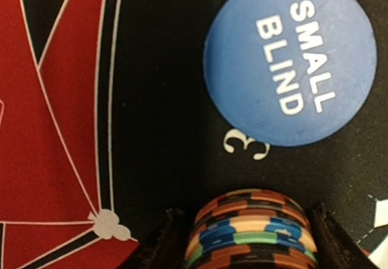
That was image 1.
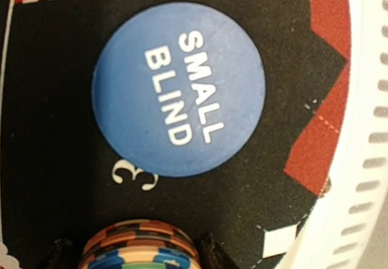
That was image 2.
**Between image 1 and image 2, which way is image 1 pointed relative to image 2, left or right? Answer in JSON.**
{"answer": "left"}

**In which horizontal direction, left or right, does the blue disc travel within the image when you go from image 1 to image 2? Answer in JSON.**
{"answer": "left"}

